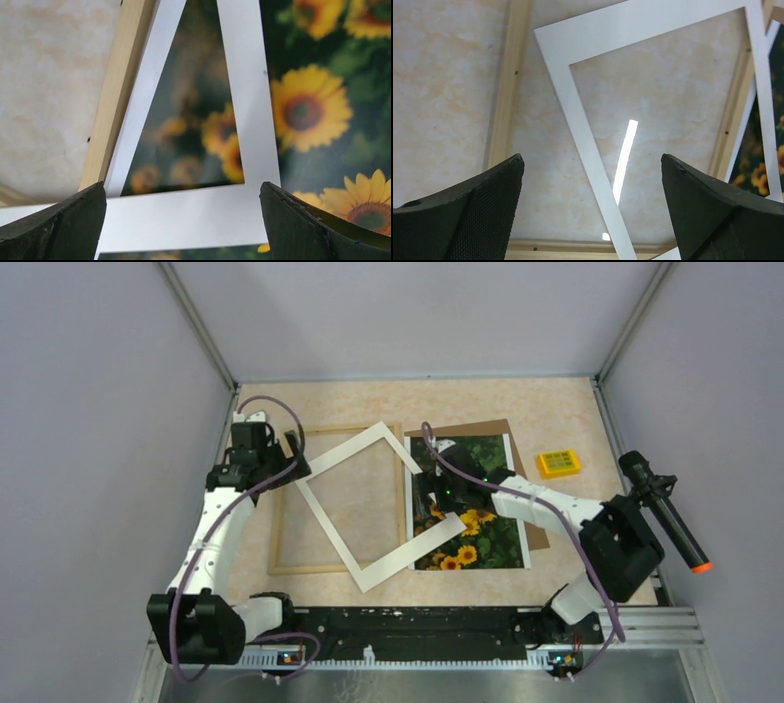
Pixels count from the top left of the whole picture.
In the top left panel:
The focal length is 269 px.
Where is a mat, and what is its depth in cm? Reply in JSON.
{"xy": [190, 153], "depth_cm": 20.7}
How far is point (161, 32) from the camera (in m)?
0.19
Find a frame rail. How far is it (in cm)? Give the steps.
Pixel: (116, 92)
Edges: (101, 90), (129, 98)
Size in pixels = √((129 − 101)² + (98 − 90)²) = 29 px
Actual size ≈ 2.0 cm
Distance from the camera = focal length × actual size / size in pixels = 269 × 2.0 / 29 = 18.6 cm
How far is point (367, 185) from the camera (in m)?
0.18
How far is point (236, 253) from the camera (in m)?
0.22
